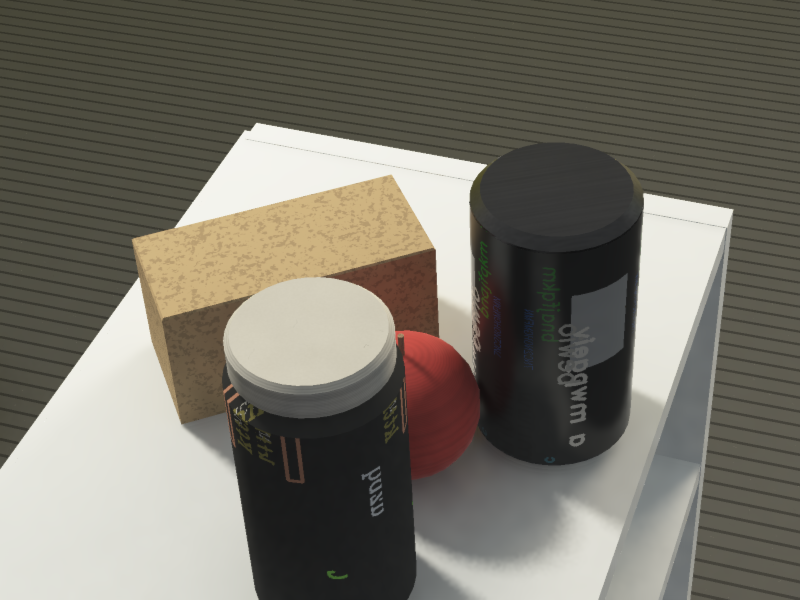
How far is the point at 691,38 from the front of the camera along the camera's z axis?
2.94 meters

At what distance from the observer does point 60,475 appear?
70.1 cm

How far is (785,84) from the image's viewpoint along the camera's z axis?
2823 millimetres

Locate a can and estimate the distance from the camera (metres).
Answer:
(554, 300), 0.628 metres

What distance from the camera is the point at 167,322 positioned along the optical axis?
681 millimetres

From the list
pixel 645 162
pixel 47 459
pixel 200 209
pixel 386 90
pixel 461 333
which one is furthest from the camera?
pixel 386 90

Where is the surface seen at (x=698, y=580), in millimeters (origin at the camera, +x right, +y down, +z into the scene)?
(364, 342, 2046)

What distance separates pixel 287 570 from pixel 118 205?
2.11 meters

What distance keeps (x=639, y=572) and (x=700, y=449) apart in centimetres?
8.5

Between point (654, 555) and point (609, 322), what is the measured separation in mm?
260

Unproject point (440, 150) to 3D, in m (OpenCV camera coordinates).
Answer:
(0.066, -0.243, 2.727)

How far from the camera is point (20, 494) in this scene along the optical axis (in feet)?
2.28

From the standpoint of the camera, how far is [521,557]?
2.157ft

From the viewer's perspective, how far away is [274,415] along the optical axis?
1.827ft

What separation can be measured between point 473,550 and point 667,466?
27.7 centimetres

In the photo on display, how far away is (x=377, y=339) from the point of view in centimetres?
55.9

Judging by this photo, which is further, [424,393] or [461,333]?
[461,333]

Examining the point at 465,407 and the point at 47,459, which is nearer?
the point at 465,407
